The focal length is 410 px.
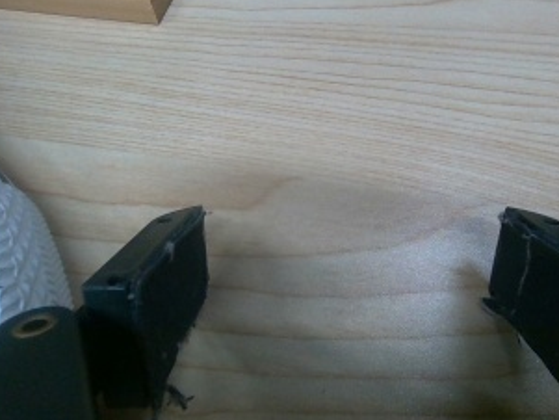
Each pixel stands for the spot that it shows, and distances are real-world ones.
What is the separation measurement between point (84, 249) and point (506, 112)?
0.136 m

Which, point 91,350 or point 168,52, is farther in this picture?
point 168,52

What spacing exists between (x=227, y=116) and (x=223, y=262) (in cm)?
5.1

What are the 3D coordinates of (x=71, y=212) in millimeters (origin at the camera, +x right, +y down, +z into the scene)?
(-60, 1, 121)

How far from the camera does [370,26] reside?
15.2cm

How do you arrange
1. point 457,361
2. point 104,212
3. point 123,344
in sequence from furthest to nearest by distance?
1. point 104,212
2. point 457,361
3. point 123,344

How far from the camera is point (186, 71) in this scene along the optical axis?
146mm

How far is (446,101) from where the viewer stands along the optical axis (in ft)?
0.432

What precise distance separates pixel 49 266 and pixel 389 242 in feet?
0.264

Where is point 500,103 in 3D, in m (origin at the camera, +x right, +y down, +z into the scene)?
(0.074, -0.036, 0.130)

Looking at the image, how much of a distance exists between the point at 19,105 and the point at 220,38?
73mm

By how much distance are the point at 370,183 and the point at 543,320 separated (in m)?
0.060

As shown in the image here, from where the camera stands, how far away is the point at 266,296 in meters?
0.105

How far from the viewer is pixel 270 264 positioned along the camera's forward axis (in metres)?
0.109

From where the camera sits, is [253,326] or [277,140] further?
[277,140]

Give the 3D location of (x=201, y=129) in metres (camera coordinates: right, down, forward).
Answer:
(-0.025, -0.026, 0.133)

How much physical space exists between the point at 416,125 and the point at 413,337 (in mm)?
67

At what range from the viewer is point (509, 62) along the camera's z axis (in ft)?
0.454

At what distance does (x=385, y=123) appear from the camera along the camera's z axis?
0.129 meters

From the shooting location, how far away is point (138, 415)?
0.084 meters

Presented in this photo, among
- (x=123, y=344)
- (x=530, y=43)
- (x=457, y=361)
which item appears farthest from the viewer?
(x=530, y=43)

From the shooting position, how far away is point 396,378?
3.65 inches
